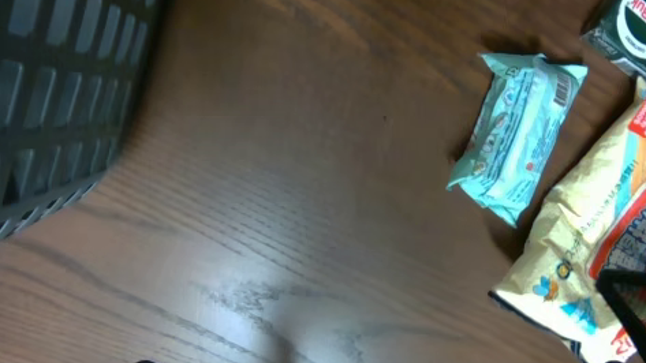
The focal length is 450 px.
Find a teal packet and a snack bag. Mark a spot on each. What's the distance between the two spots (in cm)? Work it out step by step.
Teal packet: at (533, 89), depth ≈ 30.0 cm
Snack bag: at (631, 209), depth ≈ 32.9 cm
Gap across the image ≈ 11.6 cm
Depth gap = 32.9 - 30.0 = 2.9 cm
Total distance = √(gap across the image² + depth gap²) = √(11.6² + 2.9²) = 12.0 cm
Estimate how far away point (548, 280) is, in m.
0.31
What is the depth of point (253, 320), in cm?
36.1
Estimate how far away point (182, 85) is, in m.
0.32
